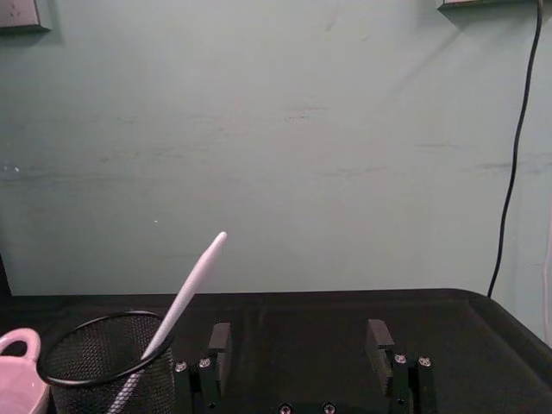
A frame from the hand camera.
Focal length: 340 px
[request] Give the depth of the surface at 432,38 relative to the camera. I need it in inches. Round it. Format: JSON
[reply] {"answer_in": 28}
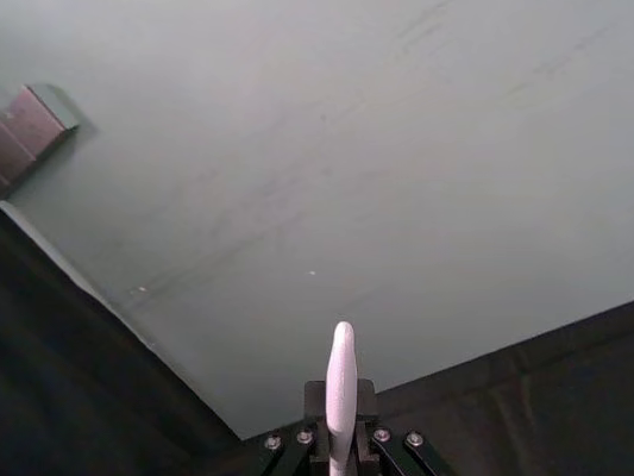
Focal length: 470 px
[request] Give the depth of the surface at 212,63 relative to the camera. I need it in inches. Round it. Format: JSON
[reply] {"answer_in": 27}
